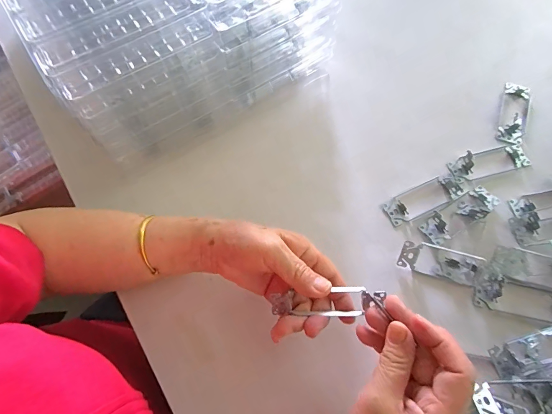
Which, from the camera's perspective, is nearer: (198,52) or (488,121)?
(198,52)

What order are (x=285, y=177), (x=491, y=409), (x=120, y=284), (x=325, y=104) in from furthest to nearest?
1. (x=325, y=104)
2. (x=285, y=177)
3. (x=120, y=284)
4. (x=491, y=409)

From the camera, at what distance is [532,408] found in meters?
0.323

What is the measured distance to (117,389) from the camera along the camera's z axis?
0.252m

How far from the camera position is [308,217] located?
0.421 m

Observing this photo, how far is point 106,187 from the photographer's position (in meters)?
0.425

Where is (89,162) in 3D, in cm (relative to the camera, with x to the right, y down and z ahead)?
(-25.3, -6.0, 43.9)

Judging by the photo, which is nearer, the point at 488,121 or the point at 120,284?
the point at 120,284

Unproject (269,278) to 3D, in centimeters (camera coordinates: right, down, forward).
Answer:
(-0.7, 7.5, 34.0)

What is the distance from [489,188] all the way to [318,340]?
291 mm

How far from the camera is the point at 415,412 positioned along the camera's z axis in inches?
9.46

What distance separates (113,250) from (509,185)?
0.485 m

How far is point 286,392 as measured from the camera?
0.372 meters

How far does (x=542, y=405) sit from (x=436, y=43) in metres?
0.525

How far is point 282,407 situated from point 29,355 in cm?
26.0

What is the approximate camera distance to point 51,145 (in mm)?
461

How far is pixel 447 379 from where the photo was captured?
0.774 feet

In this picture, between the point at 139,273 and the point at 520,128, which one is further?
the point at 520,128

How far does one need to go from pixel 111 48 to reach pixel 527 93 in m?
0.556

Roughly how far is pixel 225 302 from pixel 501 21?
0.651m

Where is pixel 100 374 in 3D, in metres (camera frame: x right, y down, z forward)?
(-0.138, 0.131, 0.254)

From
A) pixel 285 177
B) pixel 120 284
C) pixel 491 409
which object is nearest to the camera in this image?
pixel 491 409

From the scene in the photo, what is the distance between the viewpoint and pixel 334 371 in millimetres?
365
